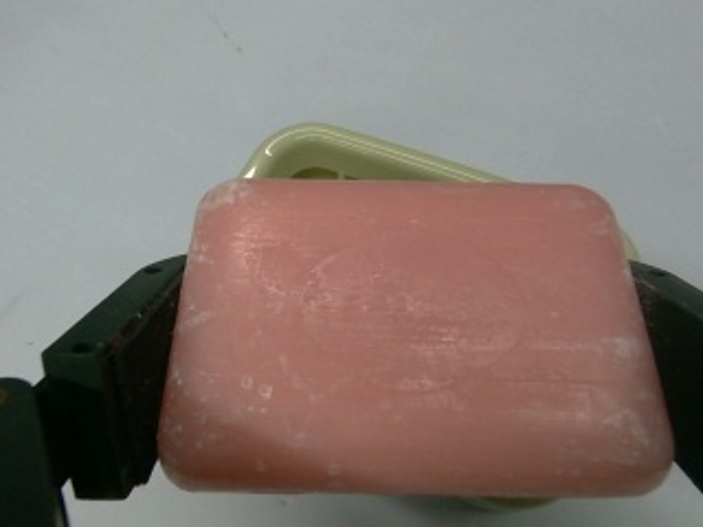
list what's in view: A pink bar of soap held between black gripper jaws, with a pale greenish-cream dish behind it on a light surface.
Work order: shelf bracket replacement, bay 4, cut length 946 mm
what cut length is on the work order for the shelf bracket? 946 mm
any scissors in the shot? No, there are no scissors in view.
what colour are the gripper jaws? The gripper jaws are black.
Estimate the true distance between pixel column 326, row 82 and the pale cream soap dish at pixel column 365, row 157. Approx. 3.0 inches
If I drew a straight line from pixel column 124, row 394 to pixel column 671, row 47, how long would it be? Approx. 9.3 inches
